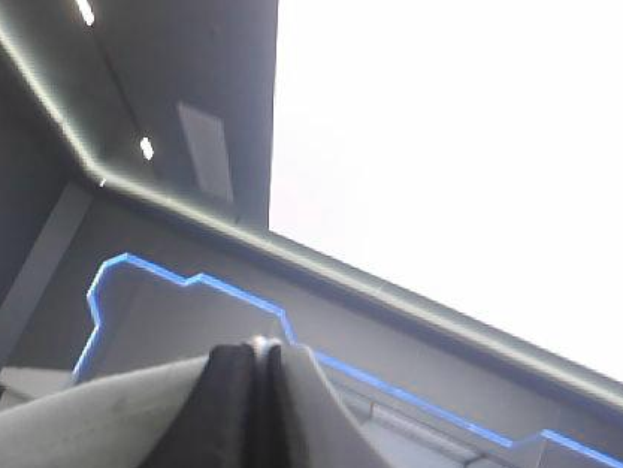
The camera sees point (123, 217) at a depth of 4.78 m.
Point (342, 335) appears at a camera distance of 4.52 m.
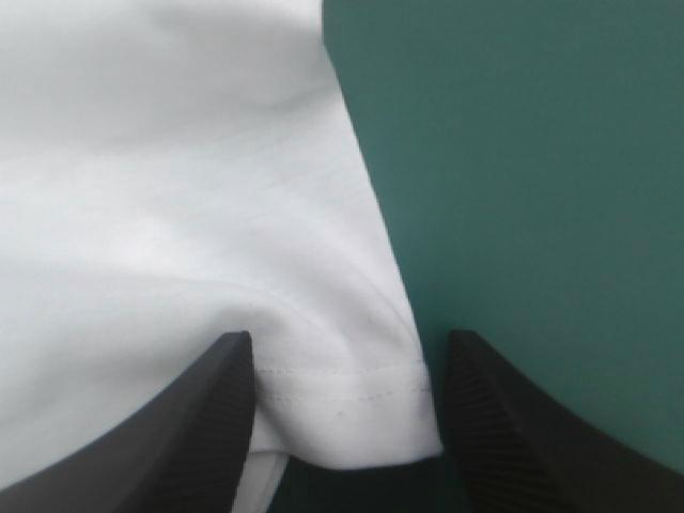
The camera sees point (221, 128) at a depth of 0.14 m.
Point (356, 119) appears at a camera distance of 0.14 m.
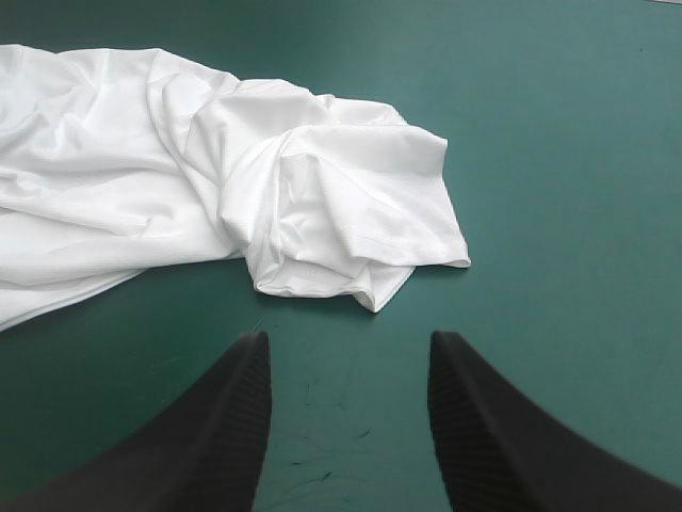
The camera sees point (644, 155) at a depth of 0.47 m.
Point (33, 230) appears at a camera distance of 0.40 m.
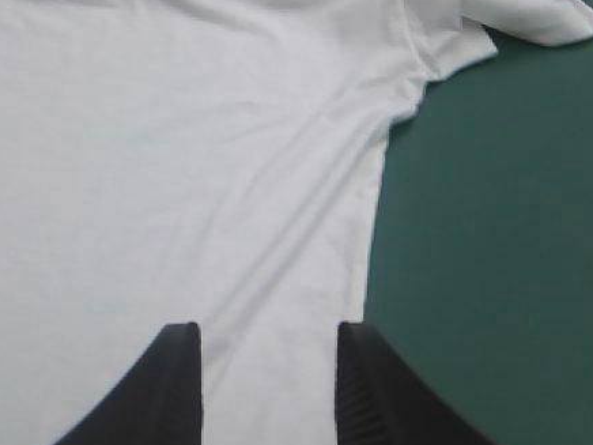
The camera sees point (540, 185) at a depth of 0.47 m.
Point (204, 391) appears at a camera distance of 0.40 m.
